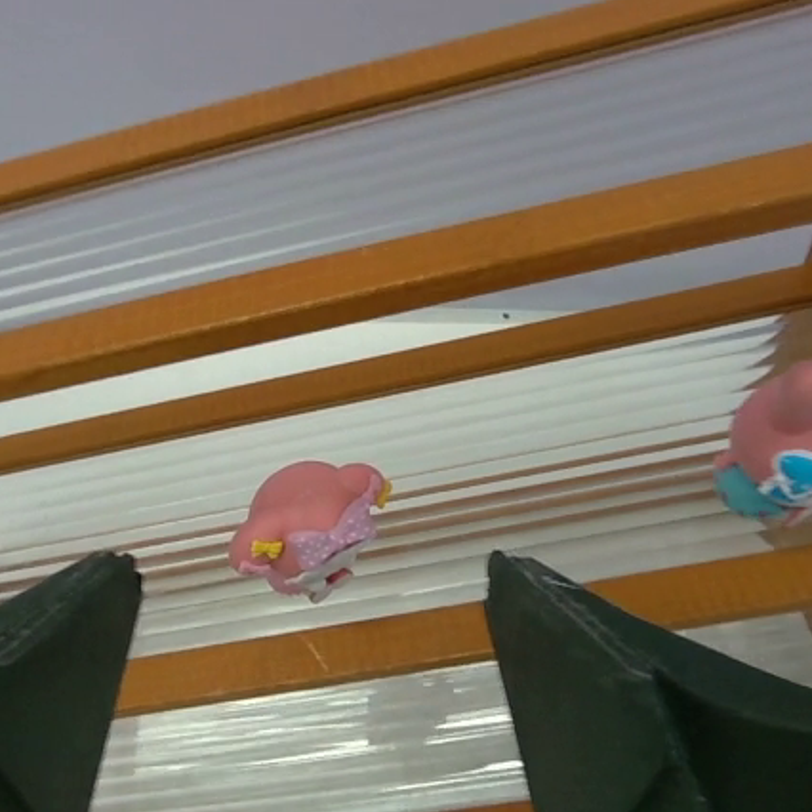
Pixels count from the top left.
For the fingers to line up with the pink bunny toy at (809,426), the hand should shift 14.9 cm to the right.
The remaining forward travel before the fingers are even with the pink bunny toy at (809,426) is 6.3 cm.
